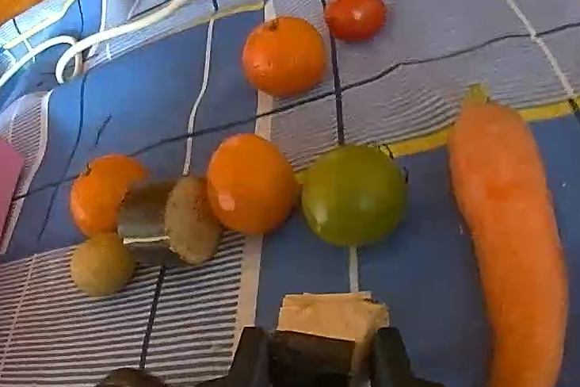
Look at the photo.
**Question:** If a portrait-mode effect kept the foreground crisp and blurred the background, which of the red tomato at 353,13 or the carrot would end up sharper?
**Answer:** the carrot

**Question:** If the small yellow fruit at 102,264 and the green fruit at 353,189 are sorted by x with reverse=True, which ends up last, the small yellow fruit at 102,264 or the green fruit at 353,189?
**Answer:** the small yellow fruit

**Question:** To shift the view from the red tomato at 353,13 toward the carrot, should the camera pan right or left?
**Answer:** right

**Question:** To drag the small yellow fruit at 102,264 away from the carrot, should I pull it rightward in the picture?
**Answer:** no

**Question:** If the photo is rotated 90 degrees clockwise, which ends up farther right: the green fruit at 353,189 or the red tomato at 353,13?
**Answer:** the red tomato

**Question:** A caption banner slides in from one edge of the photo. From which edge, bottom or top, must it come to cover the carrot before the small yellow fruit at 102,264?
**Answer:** top

